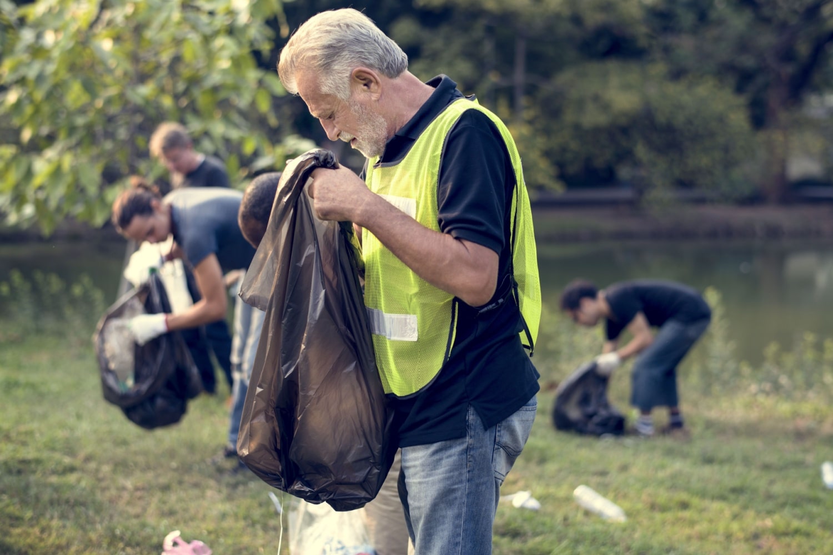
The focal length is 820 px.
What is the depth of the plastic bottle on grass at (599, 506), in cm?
388.5
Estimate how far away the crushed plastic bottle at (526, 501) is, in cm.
375.8
